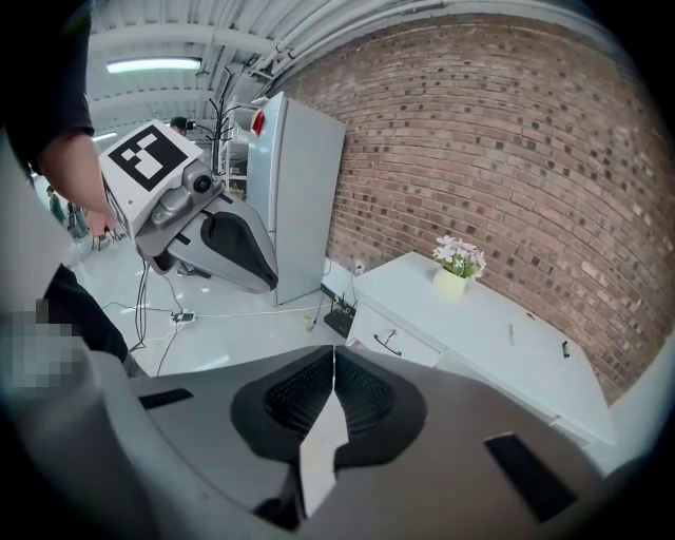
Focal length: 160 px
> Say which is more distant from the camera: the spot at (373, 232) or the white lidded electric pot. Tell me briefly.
I don't see a white lidded electric pot.
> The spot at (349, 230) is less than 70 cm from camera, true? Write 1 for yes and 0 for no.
0
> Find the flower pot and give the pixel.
(454, 280)
